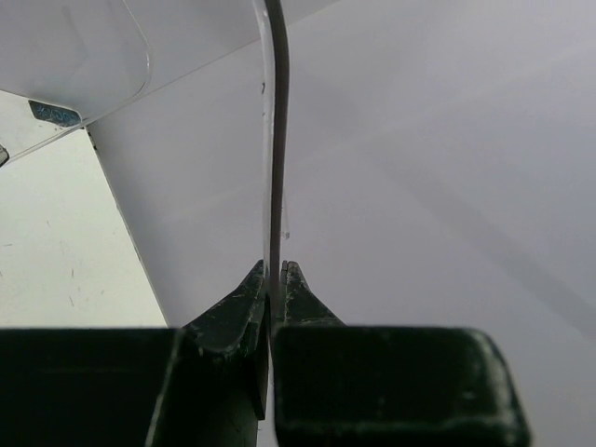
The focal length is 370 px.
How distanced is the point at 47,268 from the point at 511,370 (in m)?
0.790

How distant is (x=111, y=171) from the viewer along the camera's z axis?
75.4cm

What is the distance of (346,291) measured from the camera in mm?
705

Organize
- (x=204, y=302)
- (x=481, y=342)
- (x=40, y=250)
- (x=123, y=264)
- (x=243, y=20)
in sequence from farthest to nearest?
(x=204, y=302)
(x=123, y=264)
(x=243, y=20)
(x=40, y=250)
(x=481, y=342)

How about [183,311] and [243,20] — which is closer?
[243,20]

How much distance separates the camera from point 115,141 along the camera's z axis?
2.452 ft

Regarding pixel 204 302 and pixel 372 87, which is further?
pixel 204 302

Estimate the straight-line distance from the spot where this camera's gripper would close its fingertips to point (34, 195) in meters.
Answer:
0.528

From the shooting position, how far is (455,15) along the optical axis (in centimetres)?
63.2

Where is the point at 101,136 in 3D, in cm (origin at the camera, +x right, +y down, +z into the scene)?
(-39.3, -18.8, 75.0)

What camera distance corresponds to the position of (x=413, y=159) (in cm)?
66.3

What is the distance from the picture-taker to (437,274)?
674mm

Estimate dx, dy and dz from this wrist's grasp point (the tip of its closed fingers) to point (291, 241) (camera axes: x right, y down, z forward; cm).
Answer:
(0.7, 1.1, 56.4)

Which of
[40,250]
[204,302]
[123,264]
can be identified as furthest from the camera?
[204,302]

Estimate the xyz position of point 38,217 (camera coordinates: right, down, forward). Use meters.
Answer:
(-0.361, -0.014, 0.517)

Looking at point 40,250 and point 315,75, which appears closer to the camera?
point 40,250

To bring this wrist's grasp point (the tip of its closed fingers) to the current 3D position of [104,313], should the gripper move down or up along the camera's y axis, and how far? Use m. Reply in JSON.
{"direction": "down", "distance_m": 0.118}

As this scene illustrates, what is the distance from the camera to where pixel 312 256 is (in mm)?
709

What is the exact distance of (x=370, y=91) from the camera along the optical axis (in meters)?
0.665

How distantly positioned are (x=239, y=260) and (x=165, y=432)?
0.702 m

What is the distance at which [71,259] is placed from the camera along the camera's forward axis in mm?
545

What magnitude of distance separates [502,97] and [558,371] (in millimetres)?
501

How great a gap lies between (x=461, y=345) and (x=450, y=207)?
0.685m

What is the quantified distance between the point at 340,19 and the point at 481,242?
480mm

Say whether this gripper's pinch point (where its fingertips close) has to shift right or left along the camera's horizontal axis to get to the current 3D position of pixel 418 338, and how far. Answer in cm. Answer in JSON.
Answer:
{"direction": "right", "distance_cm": 1.7}

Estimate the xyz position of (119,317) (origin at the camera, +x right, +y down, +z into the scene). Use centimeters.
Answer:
(-28.1, 14.7, 59.6)

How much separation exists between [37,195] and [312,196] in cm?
44.5
